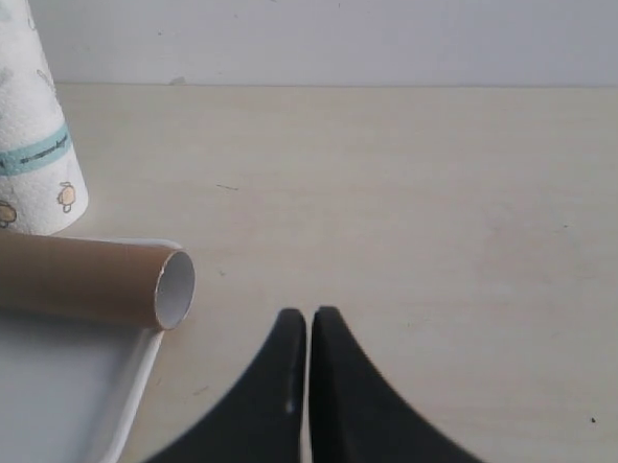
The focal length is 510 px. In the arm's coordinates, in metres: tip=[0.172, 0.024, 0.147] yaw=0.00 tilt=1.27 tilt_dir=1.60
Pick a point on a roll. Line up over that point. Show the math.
Roll: pixel (32, 184)
Spot straight below the gripper: below the image
Error right in the image ≈ -0.219 m
Error up in the image ≈ 0.250 m
Image right, in the arm's axes = (cos(yaw), sin(yaw)) = (cos(0.00), sin(0.00)) = (1.000, 0.000)
Image up, in the arm's axes = (-sin(yaw), cos(yaw)) = (0.000, 1.000)
Move = error right × image right + error up × image up = -0.219 × (1.000, 0.000) + 0.250 × (0.000, 1.000) = (-0.219, 0.250) m
Target = tip + move = (0.172, 0.024) + (-0.219, 0.250) = (-0.047, 0.274) m
Distance to move = √((-0.219)² + 0.250²) = 0.332 m
Lined up already (within 0.02 m)? 0.332 ≥ 0.02, so no
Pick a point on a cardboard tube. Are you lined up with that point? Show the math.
Cardboard tube: pixel (139, 285)
Spot straight below the gripper: below the image
Error right in the image ≈ -0.103 m
Error up in the image ≈ 0.131 m
Image right, in the arm's axes = (cos(yaw), sin(yaw)) = (cos(0.00), sin(0.00)) = (1.000, 0.000)
Image up, in the arm's axes = (-sin(yaw), cos(yaw)) = (0.000, 1.000)
Move = error right × image right + error up × image up = -0.103 × (1.000, 0.000) + 0.131 × (0.000, 1.000) = (-0.103, 0.131) m
Target = tip + move = (0.172, 0.024) + (-0.103, 0.131) = (0.069, 0.155) m
Distance to move = √((-0.103)² + 0.131²) = 0.167 m
Lined up (within 0.02 m)? 0.167 ≥ 0.02, so no
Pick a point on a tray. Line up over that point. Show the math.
Tray: pixel (62, 380)
Spot straight below the gripper: below the image
Error right in the image ≈ -0.156 m
Error up in the image ≈ 0.108 m
Image right, in the arm's axes = (cos(yaw), sin(yaw)) = (cos(0.00), sin(0.00)) = (1.000, 0.000)
Image up, in the arm's axes = (-sin(yaw), cos(yaw)) = (0.000, 1.000)
Move = error right × image right + error up × image up = -0.156 × (1.000, 0.000) + 0.108 × (0.000, 1.000) = (-0.156, 0.108) m
Target = tip + move = (0.172, 0.024) + (-0.156, 0.108) = (0.016, 0.132) m
Distance to move = √((-0.156)² + 0.108²) = 0.190 m
Lined up already (within 0.02 m)? 0.190 ≥ 0.02, so no
